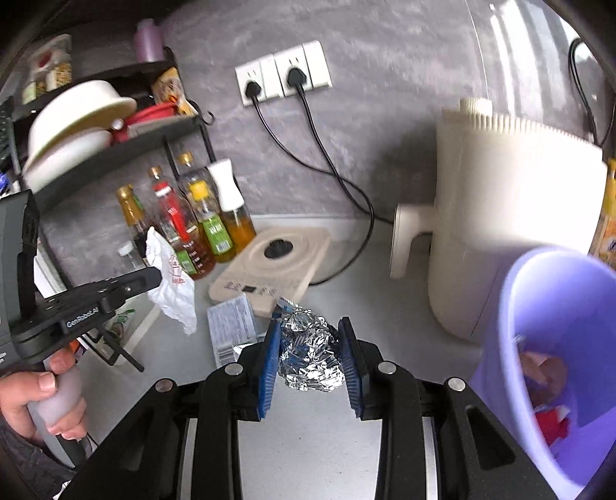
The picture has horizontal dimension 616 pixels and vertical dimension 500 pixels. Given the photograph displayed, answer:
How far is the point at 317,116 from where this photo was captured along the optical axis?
13.88 inches

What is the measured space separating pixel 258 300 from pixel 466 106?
36.8 centimetres

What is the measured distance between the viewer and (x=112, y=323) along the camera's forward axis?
0.354 meters

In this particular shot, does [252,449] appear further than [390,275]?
No

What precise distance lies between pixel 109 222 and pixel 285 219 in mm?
421

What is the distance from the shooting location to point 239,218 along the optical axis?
1.587 ft

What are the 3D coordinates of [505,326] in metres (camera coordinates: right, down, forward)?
(0.098, 0.031, 0.084)

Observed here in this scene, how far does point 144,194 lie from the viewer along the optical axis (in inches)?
18.38

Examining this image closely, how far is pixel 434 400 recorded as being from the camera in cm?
6.2

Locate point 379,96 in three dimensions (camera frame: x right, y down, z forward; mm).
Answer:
(114, -266, 294)

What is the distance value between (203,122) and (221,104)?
57 mm

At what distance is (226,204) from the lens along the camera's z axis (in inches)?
17.96

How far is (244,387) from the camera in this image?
2.83 inches

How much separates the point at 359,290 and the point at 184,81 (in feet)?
1.935

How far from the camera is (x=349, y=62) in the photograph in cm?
27.0

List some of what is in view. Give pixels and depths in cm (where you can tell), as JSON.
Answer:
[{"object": "foil ball", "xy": [310, 352], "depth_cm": 11.6}, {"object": "black shelf rack", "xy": [116, 150]}]

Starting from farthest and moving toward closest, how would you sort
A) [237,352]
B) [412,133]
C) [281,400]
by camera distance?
[412,133] > [237,352] > [281,400]

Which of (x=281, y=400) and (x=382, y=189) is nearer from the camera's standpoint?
(x=281, y=400)
